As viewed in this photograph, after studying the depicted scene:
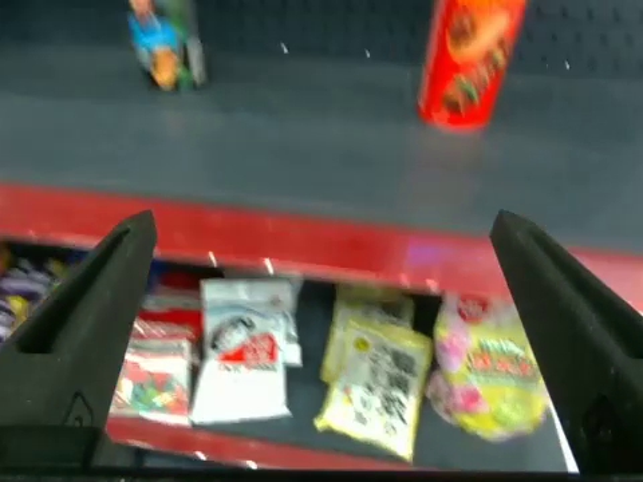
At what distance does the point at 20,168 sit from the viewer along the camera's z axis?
330mm

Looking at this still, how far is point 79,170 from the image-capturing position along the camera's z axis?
33.1 cm

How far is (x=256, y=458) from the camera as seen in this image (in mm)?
615

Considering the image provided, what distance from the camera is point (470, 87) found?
1.223 feet

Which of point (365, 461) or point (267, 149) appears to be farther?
point (365, 461)

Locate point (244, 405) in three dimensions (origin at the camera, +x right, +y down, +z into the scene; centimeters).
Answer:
(-10.9, 23.2, 62.2)

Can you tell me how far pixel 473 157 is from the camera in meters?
0.369

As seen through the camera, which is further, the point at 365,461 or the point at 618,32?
the point at 365,461

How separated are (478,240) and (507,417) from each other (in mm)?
418

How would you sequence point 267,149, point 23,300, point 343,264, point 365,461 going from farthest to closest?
1. point 23,300
2. point 365,461
3. point 267,149
4. point 343,264

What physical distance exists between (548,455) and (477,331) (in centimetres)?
22.5

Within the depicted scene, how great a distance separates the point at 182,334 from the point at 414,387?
35.2 cm

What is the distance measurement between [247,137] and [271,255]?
12.9cm

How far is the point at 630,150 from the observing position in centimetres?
39.1

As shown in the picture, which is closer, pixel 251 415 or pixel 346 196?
pixel 346 196

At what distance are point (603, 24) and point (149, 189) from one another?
48.9cm

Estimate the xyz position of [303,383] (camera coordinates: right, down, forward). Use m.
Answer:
(-0.027, 0.215, 0.669)

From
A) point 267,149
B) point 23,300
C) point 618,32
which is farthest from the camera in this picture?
point 23,300

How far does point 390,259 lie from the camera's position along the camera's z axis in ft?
0.988

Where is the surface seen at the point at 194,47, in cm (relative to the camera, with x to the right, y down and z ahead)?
(-12.5, -19.1, 42.9)

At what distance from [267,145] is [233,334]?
379 mm

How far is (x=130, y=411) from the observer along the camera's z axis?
60.7 centimetres

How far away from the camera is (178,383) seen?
627mm
